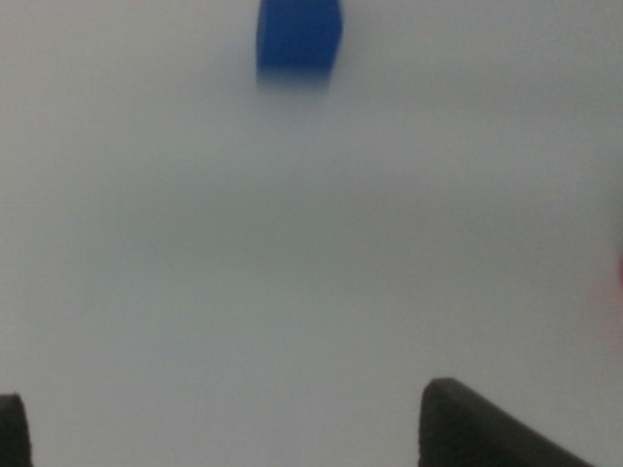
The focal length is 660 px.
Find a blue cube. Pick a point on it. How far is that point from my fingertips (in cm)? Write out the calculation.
Where the fingertips would meet: pixel (239, 427), depth ≈ 11.9 cm
Blue cube: pixel (297, 22), depth ≈ 42.7 cm
Ahead = object depth - fingertip depth = 42.7 - 11.9 = 30.8 cm
Right of the fingertips ≈ 4.7 cm
Down from the fingertips ≈ -18.5 cm
Total distance = sqrt(ahead^2 + right^2 + down^2) = sqrt(30.8^2 + 4.7^2 + (-18.5)^2) = 36.2 cm
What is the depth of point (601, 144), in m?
0.446
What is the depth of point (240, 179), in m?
0.422
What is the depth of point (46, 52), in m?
0.478
